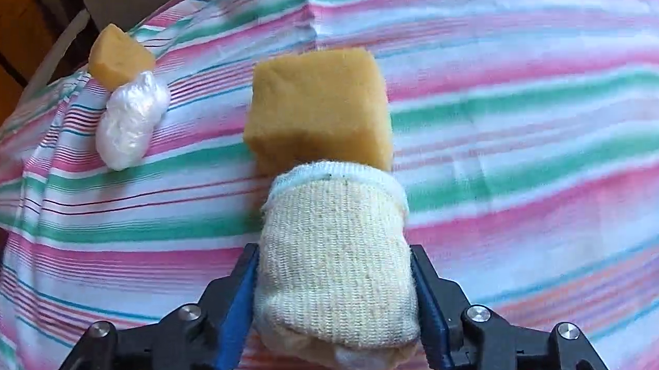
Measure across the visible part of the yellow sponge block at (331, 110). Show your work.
Physical size ≈ 6.3 cm
Endpoints: (249, 113), (387, 109)
Size in pixels = √((387 - 249)² + (113 - 109)²) = 138 px
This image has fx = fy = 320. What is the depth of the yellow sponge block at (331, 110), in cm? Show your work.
Distance from the camera = focal length × physical size / size in pixels = 320 × 6.3 / 138 = 14.6 cm
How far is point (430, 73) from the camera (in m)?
0.171
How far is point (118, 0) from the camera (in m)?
0.691
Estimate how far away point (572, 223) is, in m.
0.111
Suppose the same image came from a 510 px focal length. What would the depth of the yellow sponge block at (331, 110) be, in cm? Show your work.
Distance from the camera = focal length × physical size / size in pixels = 510 × 6.3 / 138 = 23.3 cm
